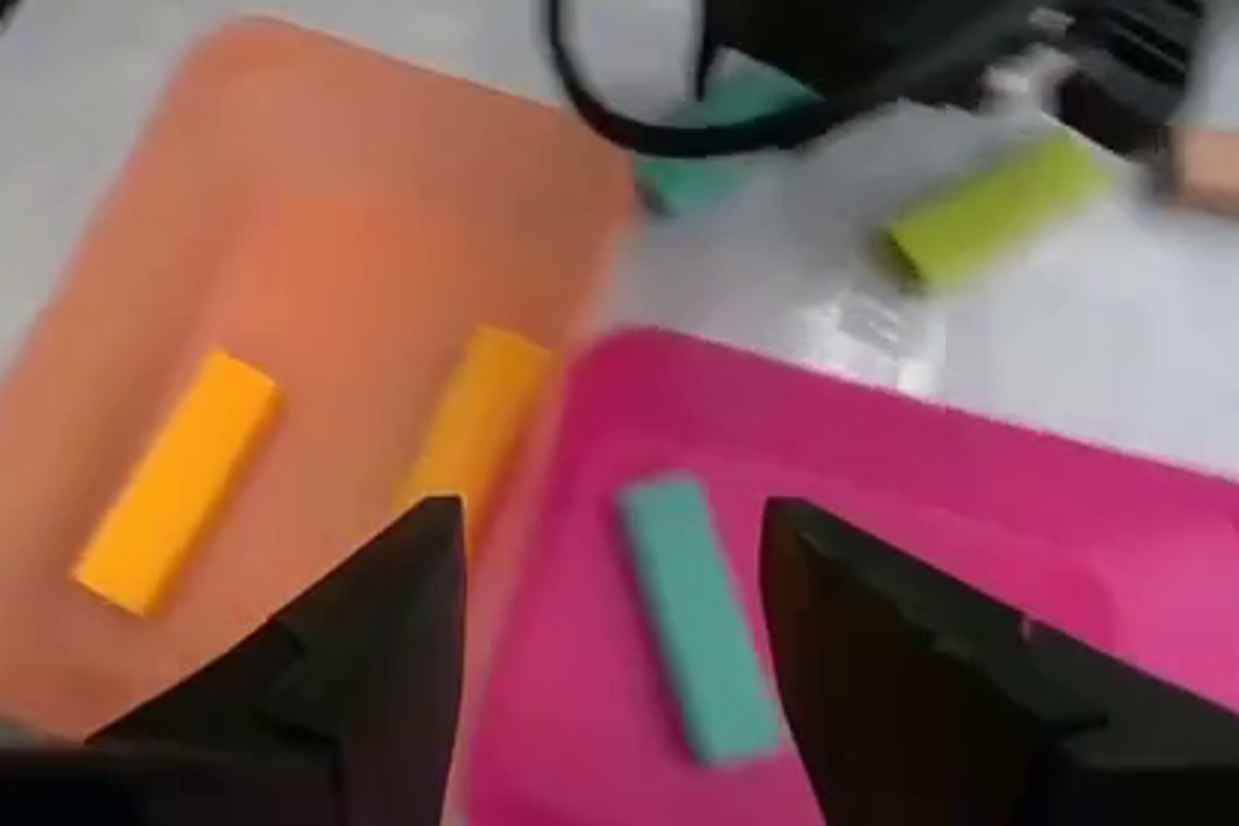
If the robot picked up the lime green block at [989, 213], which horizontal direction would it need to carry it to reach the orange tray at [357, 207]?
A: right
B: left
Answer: B
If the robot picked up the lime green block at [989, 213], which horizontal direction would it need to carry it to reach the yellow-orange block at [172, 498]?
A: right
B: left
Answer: B
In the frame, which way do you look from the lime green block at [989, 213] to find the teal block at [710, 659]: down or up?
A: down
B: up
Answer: A
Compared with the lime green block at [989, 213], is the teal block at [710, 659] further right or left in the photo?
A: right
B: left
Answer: B
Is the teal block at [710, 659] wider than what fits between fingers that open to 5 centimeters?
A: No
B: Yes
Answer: A
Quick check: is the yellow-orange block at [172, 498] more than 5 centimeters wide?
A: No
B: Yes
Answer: A
